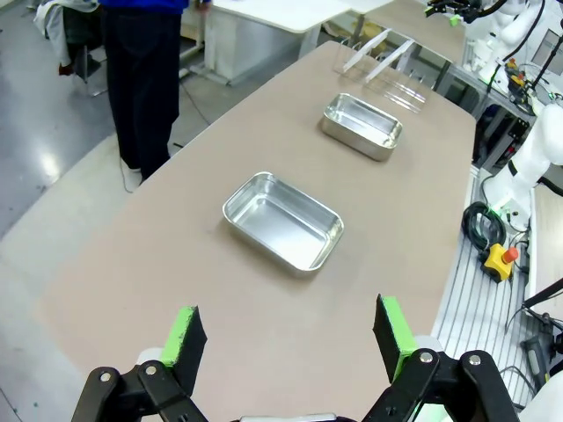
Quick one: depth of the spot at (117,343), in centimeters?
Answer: 41.3cm
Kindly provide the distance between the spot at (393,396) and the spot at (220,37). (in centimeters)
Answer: 238.4cm
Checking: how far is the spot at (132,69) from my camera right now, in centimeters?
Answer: 92.9cm
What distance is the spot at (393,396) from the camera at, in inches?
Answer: 3.2in
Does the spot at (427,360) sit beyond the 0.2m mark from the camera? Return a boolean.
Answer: false
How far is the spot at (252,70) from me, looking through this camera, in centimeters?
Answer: 233.5cm
